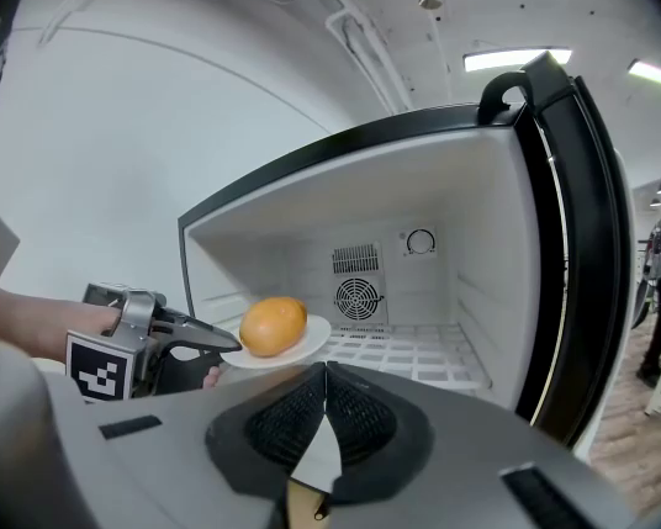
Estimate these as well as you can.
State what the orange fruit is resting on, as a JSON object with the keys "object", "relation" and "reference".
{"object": "orange fruit", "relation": "on", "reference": "white plate"}

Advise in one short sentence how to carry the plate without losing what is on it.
Keep the plate level and move it slowly so the round fruit doesn't roll off.

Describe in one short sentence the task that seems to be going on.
A plate with an orange fruit on it seems to be being moved into or out of an open mini fridge.

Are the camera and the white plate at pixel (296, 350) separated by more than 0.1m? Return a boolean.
True

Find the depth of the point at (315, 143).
Around 0.129m

